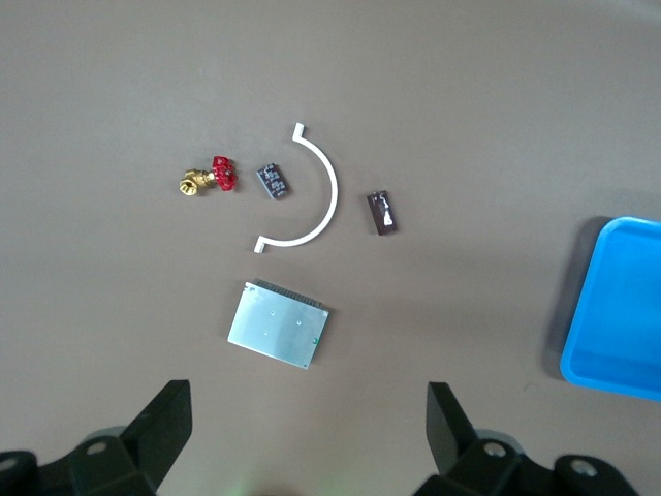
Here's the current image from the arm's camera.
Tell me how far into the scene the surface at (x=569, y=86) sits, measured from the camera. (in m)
That's 0.569 m.
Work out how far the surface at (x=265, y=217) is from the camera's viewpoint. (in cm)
Around 61.0 cm.
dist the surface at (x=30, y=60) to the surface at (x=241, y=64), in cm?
Around 31.0 cm.
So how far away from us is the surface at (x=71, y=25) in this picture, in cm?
Its depth is about 57.3 cm.
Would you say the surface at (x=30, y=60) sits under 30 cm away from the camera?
no
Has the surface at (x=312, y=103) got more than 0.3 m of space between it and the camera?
yes
